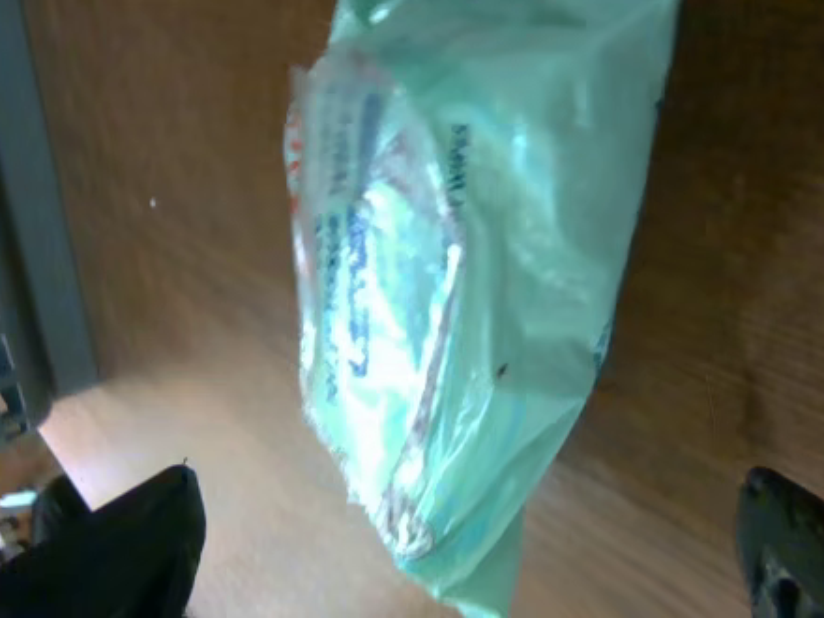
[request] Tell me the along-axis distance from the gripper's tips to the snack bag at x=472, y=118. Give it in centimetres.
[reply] 1.0
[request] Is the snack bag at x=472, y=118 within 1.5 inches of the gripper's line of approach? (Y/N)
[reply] N.
